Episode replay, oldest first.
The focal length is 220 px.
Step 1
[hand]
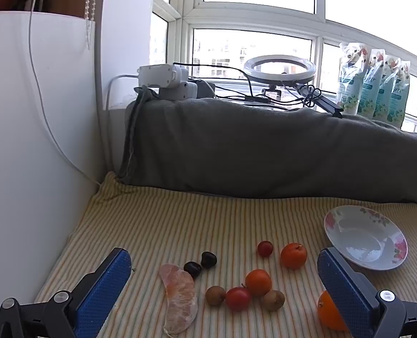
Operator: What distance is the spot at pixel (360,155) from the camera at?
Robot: 15.6 inches
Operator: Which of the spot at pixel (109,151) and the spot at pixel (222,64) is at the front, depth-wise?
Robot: The spot at pixel (109,151)
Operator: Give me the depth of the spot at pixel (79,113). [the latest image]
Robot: 14.2 inches
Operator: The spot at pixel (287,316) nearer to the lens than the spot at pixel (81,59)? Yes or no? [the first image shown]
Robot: Yes
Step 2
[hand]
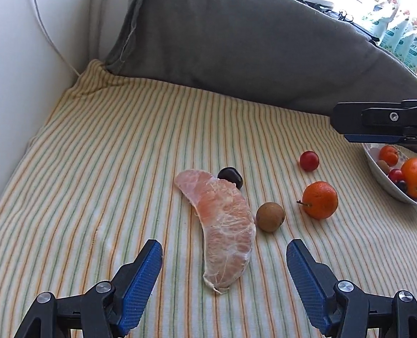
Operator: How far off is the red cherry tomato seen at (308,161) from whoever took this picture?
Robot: 9.6 inches
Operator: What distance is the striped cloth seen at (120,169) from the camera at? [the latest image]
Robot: 7.9 inches
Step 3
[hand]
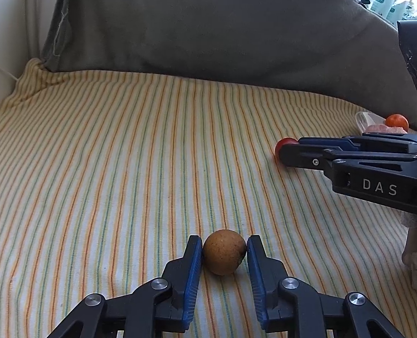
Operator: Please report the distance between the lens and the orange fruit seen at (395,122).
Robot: 8.4 inches
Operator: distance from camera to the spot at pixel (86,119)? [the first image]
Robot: 15.3 inches
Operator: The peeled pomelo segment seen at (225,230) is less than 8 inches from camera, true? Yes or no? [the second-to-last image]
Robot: Yes
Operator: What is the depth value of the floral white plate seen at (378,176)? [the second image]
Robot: 9.9 inches
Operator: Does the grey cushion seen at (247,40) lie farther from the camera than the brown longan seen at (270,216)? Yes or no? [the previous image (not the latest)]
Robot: Yes
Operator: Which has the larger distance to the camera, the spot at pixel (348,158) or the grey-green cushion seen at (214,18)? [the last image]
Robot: The grey-green cushion seen at (214,18)
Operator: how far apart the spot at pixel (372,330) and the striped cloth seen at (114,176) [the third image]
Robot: 6.9 inches
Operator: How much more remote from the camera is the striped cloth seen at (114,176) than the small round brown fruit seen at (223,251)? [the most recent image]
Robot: 1.9 inches
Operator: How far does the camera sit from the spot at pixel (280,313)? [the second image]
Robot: 4.8 inches
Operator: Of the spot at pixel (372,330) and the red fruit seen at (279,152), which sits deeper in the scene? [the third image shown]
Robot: The red fruit seen at (279,152)
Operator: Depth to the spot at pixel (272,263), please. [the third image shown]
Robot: 3.5 inches
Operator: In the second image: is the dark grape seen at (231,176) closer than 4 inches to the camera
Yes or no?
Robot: No
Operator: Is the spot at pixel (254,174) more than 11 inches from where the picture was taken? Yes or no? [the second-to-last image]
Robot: No
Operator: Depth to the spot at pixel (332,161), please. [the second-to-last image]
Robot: 11.1 inches
